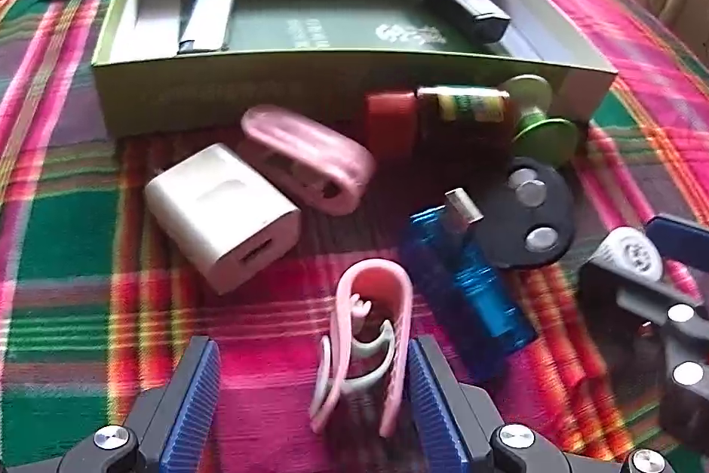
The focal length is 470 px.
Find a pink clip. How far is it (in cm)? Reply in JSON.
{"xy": [311, 161], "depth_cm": 14.8}
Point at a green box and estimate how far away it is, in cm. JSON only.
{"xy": [148, 87], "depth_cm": 15.7}
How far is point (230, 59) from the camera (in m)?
0.15
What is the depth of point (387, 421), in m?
0.12
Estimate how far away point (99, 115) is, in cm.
18.6
